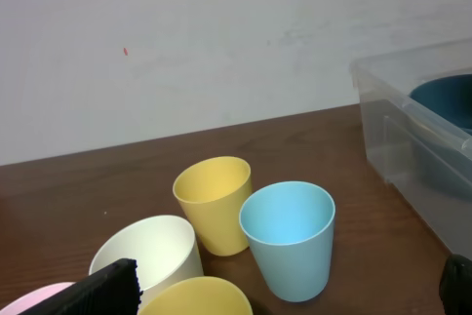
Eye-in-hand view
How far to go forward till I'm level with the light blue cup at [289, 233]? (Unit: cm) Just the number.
17.1

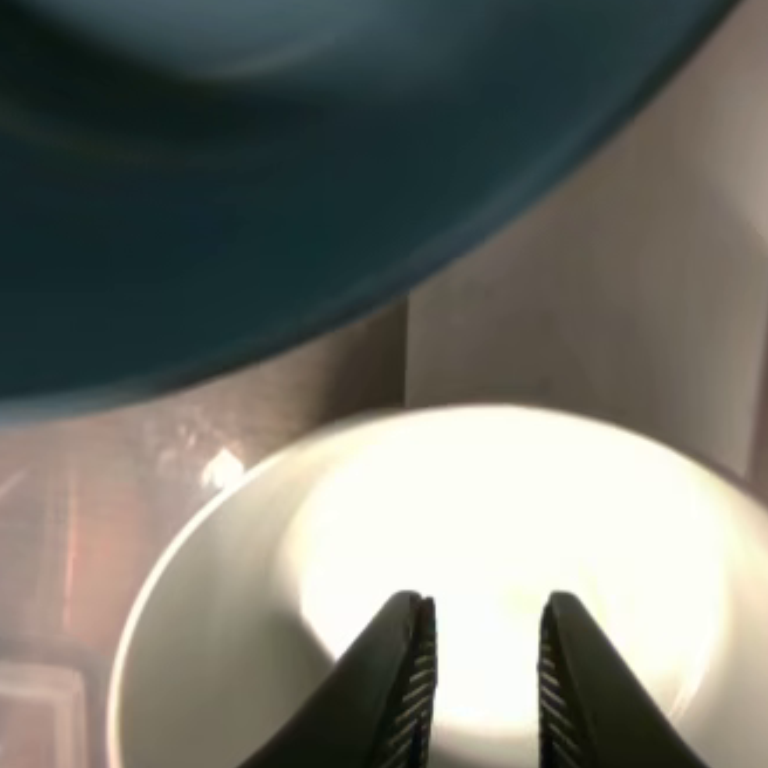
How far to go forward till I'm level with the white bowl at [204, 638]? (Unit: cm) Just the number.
4.1

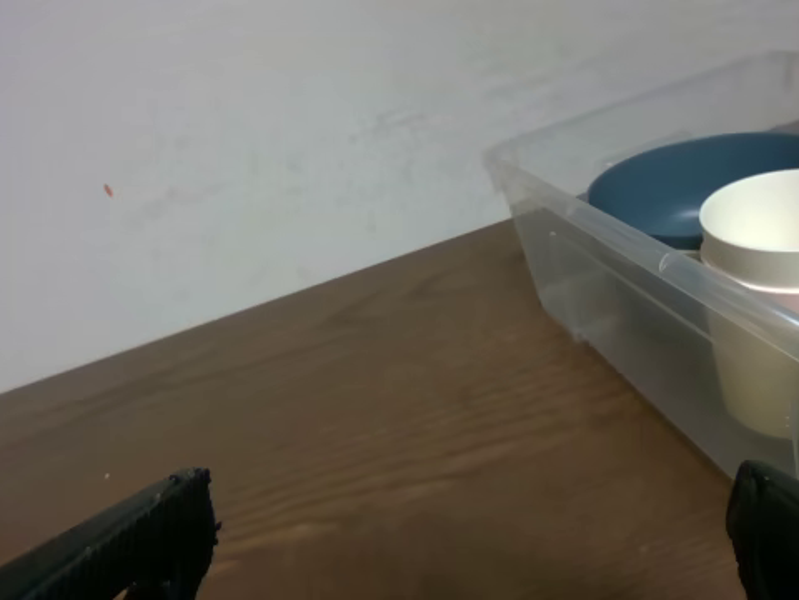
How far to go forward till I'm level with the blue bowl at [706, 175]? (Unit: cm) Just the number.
34.9

